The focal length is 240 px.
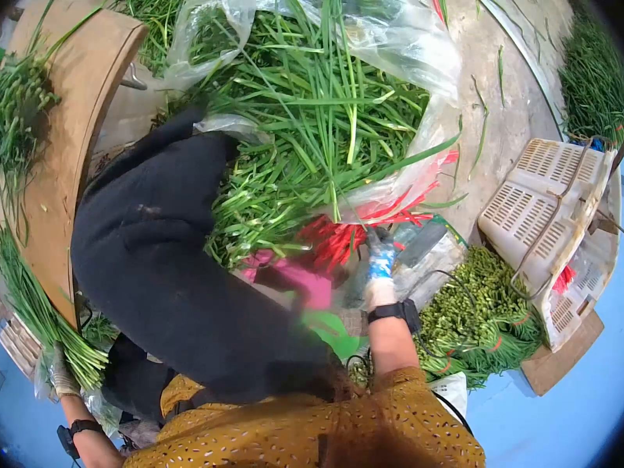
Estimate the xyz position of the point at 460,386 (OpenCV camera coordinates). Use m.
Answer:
(0.497, 0.502, 0.561)

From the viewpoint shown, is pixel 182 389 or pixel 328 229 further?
pixel 328 229

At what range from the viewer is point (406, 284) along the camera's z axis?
28.14 inches

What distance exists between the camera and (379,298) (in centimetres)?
42.7

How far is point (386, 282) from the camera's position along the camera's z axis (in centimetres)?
43.7

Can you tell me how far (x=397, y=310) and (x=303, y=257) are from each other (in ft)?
0.971

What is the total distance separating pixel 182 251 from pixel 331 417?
7.87 inches

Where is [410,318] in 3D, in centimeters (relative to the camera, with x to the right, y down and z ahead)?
(18.7, 16.0, 41.0)

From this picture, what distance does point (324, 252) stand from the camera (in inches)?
25.33

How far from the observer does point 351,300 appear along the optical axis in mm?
729

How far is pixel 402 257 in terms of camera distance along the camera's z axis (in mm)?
666

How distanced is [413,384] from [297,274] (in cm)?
42.7

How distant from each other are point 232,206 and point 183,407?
1.065 ft

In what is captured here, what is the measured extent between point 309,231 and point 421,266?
36.9cm

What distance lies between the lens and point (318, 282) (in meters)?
0.639

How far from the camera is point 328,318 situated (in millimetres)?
457

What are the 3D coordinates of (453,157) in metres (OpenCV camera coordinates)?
(0.378, -0.204, 0.537)

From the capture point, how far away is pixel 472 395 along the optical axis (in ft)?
2.332

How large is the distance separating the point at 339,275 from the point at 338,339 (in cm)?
25.0
